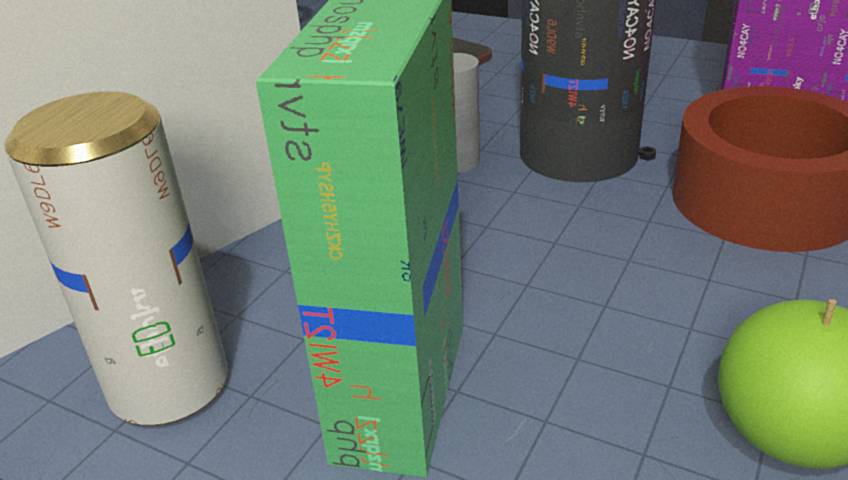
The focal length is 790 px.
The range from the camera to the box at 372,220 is 24.0 centimetres.
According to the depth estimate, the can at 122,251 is 28.3 centimetres from the camera.
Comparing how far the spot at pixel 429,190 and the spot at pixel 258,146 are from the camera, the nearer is the spot at pixel 429,190.
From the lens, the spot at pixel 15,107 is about 33.9 centimetres away.
